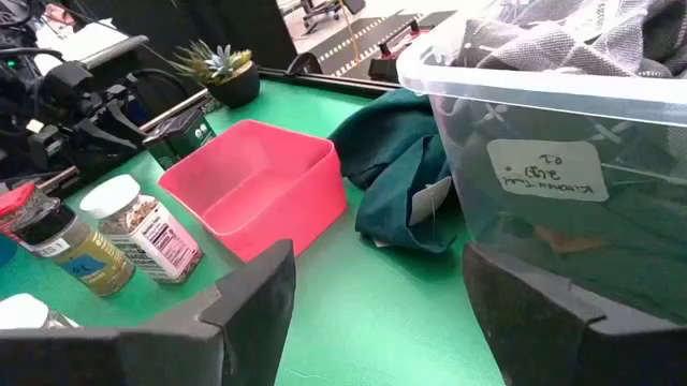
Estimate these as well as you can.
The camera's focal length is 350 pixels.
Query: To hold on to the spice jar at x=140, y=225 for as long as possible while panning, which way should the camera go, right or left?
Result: left
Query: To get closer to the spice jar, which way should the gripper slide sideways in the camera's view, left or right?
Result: left
